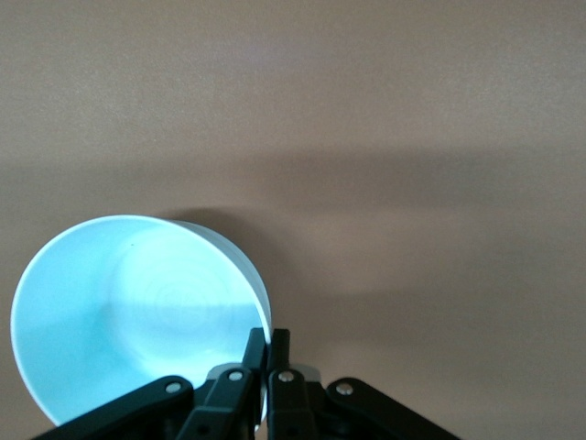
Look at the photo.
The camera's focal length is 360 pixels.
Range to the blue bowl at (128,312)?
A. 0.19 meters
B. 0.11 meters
A
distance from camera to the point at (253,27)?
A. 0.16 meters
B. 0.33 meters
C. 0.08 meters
A
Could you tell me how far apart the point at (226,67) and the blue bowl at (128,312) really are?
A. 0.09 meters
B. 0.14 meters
B
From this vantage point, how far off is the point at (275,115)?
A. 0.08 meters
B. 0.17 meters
B
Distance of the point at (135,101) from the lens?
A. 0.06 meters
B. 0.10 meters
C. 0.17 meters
C
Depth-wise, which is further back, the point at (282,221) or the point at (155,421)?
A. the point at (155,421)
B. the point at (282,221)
B
